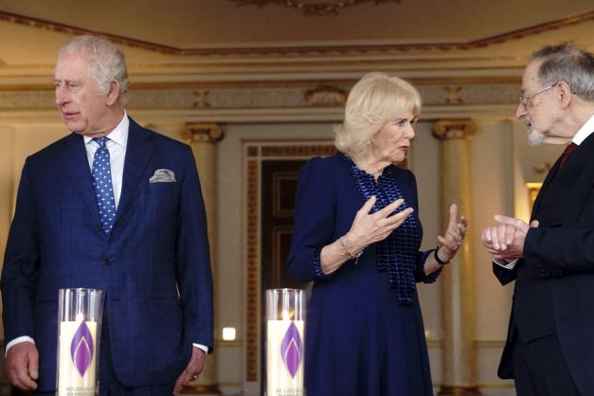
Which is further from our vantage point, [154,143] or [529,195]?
[529,195]

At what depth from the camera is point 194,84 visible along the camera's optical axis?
9.86 metres

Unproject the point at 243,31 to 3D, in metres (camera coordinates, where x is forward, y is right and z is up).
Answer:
(8.66, -0.49, 1.52)

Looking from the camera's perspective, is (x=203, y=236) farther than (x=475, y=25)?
No

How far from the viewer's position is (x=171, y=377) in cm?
242

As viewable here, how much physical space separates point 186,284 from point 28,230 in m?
0.44

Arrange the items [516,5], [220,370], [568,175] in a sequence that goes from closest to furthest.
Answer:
[568,175] < [516,5] < [220,370]

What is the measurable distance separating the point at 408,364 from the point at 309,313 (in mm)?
330

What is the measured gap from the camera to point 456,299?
31.5ft

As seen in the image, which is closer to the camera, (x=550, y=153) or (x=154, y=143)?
(x=154, y=143)

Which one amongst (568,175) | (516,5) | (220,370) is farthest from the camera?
(220,370)

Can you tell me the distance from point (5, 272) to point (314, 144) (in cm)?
763

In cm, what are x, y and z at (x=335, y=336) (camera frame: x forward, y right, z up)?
(259, 10, -38)

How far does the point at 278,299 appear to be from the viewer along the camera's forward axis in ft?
5.50

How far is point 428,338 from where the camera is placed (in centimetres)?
957

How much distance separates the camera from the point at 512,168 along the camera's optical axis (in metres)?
9.80

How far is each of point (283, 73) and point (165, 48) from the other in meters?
1.32

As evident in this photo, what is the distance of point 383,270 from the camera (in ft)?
8.65

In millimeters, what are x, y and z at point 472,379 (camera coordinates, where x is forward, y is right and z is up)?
(9549, 1730, -1796)

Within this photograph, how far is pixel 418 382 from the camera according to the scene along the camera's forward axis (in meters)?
2.60

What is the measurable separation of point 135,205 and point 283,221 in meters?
7.45

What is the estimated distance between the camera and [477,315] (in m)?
9.73

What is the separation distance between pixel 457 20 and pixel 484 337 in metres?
3.27
